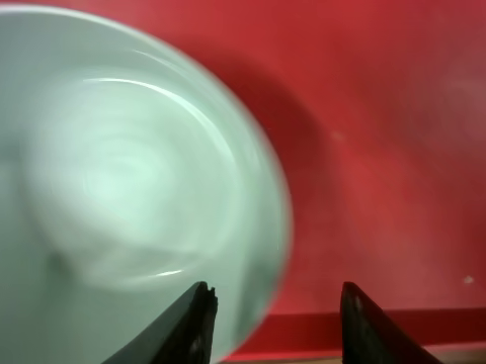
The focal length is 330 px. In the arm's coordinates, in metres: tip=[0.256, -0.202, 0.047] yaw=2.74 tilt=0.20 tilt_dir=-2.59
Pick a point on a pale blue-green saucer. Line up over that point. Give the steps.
Pale blue-green saucer: at (105, 182)
Where the gripper would land: (263, 235)
Gap right in the image ≈ -0.063 m
Gap up in the image ≈ 0.020 m
Image right, in the arm's axes = (cos(yaw), sin(yaw)) = (cos(2.74), sin(2.74)) = (-0.920, 0.391)
Image up, in the arm's axes = (-sin(yaw), cos(yaw)) = (-0.391, -0.920)
Move = gap right × image right + gap up × image up = -0.063 × (-0.920, 0.391) + 0.020 × (-0.391, -0.920) = (0.050, -0.043) m
Goal = tip + move = (0.256, -0.202) + (0.050, -0.043) = (0.306, -0.245) m
Distance to move = √(0.050² + (-0.043)²) = 0.066 m
Already lined up (within 0.02 m)? 0.066 ≥ 0.02, so no
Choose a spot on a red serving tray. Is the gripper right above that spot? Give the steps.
Red serving tray: at (439, 152)
Where the gripper would land: (263, 235)
Gap right in the image ≈ 0.080 m
Gap up in the image ≈ 0.031 m
Image right, in the arm's axes = (cos(yaw), sin(yaw)) = (cos(2.74), sin(2.74)) = (-0.920, 0.391)
Image up, in the arm's axes = (-sin(yaw), cos(yaw)) = (-0.391, -0.920)
Move = gap right × image right + gap up × image up = 0.080 × (-0.920, 0.391) + 0.031 × (-0.391, -0.920) = (-0.086, 0.003) m
Goal = tip + move = (0.256, -0.202) + (-0.086, 0.003) = (0.170, -0.199) m
Distance to move = √((-0.086)² + 0.003²) = 0.086 m
Lined up (within 0.02 m)? 0.086 ≥ 0.02, so no
